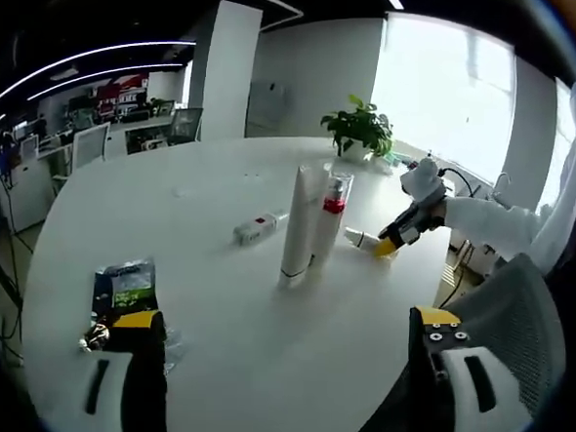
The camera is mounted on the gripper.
Question: how far apart the tall white tube near (295,222) and the round white table near (216,305)
Use mm.
Answer: 152 mm

Question: how far apart the red label near (334,205) and the spot at pixel (390,80)
Use mm.
Answer: 2680 mm

Question: how far apart the spot at pixel (315,368) and the potted plant near (360,130)
Use mm.
Answer: 1004 mm

Question: how far apart the spot at pixel (218,87) and the spot at pixel (359,168)
Use mm.
Answer: 2527 mm

Question: how far apart the spot at pixel (283,288) and the spot at pixel (413,317)
Use mm.
Answer: 214 mm

Question: In this picture, how far from the camera is the spot at pixel (390,80) (mm)?
Answer: 1939 mm

Question: Estimate the distance from the camera to the tall white tube near (295,222). Use mm.
Answer: 228 mm

